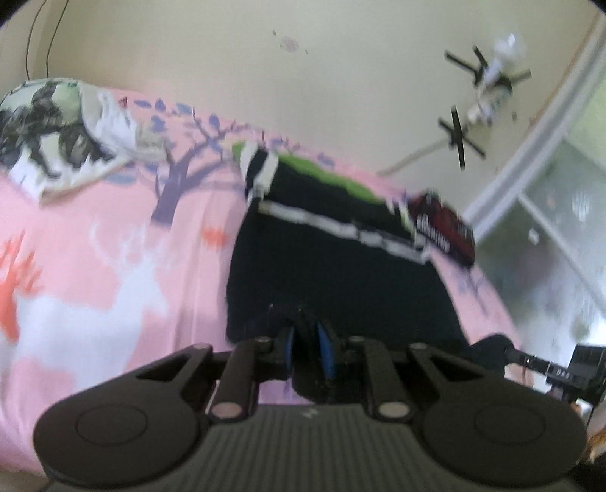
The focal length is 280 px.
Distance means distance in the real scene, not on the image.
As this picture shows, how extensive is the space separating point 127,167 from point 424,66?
63.8 centimetres

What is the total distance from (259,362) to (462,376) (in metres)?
0.07

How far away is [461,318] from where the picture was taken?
0.44m

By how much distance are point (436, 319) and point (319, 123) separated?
481 millimetres

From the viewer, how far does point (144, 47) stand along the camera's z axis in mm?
369

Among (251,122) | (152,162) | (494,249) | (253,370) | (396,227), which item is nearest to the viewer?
(253,370)

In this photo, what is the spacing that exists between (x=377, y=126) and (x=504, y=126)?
0.44 metres

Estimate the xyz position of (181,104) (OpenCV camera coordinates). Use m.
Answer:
(-0.270, -0.332, 0.488)

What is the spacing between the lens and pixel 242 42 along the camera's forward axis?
16.56 inches

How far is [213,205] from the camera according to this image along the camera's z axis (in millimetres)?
322

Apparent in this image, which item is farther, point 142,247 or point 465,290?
point 465,290

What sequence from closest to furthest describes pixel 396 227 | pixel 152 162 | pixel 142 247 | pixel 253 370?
1. pixel 253 370
2. pixel 142 247
3. pixel 152 162
4. pixel 396 227

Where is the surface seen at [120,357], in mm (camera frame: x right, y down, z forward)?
(-133, 69, 158)

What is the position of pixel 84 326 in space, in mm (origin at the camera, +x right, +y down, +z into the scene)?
(-166, 49, 154)

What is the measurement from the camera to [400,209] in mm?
579

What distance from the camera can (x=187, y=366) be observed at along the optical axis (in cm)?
7.9

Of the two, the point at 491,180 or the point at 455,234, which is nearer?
the point at 455,234

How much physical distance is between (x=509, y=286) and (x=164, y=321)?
0.88 meters

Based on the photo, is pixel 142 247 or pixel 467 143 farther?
pixel 467 143

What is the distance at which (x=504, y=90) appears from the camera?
0.50m

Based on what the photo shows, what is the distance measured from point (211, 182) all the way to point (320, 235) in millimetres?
163

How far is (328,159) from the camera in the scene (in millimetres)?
653

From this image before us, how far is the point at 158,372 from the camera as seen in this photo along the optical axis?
74 mm
